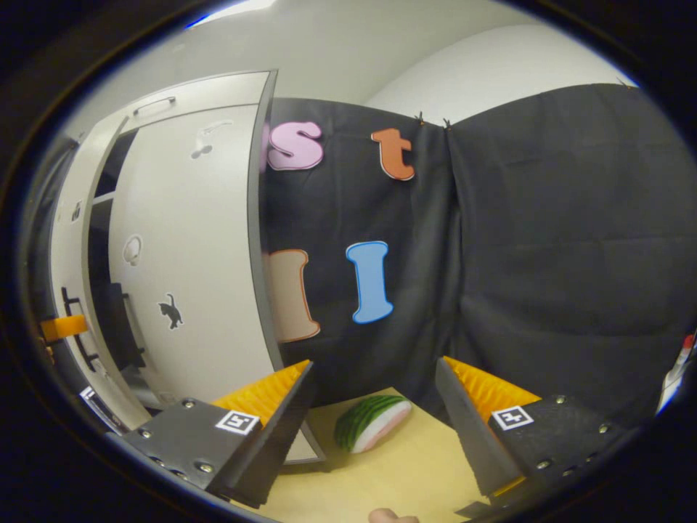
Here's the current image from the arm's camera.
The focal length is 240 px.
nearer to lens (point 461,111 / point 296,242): point 296,242
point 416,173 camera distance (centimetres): 84.8
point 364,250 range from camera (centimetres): 75.5
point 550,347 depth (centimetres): 50.9
